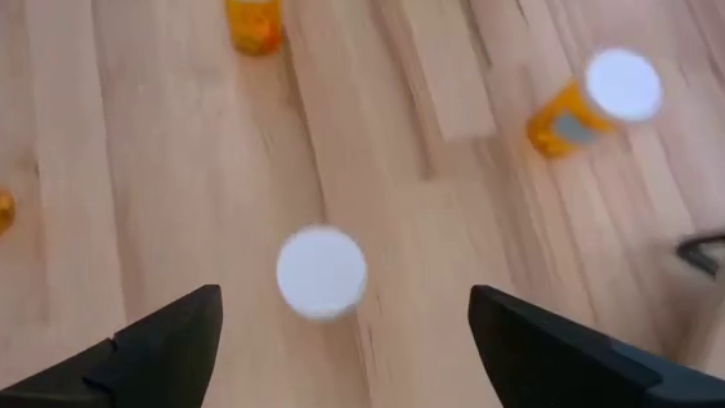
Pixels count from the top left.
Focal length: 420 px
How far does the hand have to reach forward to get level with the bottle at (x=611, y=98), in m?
0.152
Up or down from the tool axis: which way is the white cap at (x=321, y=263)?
down
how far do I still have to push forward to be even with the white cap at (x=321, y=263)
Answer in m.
0.092
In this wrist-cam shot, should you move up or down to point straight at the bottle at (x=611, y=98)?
up
